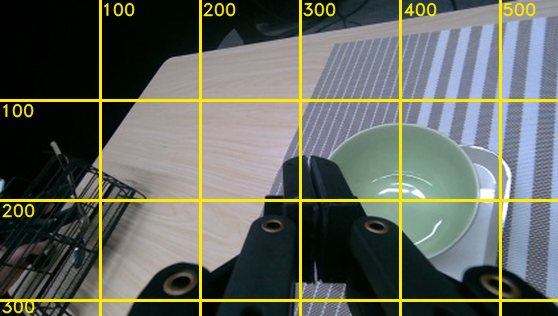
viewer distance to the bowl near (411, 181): 10.6 inches
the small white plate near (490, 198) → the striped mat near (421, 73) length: 6.9 inches
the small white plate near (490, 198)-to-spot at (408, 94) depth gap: 3.8 inches
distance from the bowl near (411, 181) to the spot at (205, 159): 12.2 inches
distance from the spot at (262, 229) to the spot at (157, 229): 16.3 inches
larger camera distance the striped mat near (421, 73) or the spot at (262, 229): the striped mat near (421, 73)
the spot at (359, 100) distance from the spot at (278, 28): 61.7 inches
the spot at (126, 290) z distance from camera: 15.6 inches
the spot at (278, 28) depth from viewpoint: 69.2 inches
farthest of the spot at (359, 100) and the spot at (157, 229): the spot at (157, 229)
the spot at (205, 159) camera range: 18.2 inches
